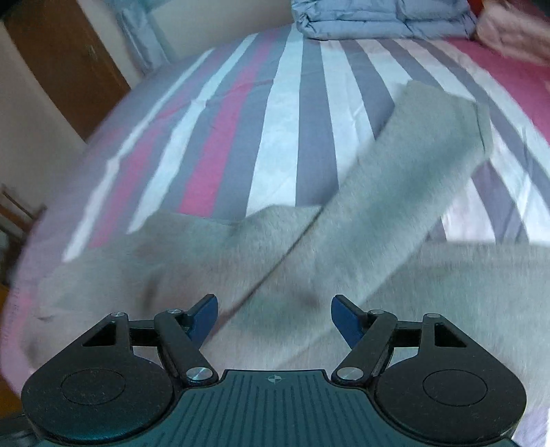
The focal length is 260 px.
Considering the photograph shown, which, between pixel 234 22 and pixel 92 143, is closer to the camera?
pixel 92 143

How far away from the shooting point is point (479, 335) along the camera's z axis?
0.165m

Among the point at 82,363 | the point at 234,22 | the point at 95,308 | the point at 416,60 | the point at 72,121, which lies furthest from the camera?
the point at 72,121

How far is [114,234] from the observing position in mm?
369

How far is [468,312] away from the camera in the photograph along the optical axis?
0.179 m

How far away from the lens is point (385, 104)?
1.166ft

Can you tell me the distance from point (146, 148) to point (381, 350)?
1.950ft

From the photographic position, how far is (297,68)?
0.513 m

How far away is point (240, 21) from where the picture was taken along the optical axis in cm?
104.2

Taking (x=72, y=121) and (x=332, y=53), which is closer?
(x=332, y=53)

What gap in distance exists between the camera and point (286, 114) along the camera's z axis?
0.404 m

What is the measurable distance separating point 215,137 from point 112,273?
287mm

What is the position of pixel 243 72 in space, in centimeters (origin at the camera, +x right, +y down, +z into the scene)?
(-9.2, -45.5, 58.9)

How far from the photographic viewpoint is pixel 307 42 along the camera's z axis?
2.045 feet

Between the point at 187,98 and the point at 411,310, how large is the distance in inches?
27.83

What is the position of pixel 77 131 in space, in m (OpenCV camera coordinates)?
(-1.839, -0.991, 1.661)

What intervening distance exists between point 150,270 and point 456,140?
0.450 meters
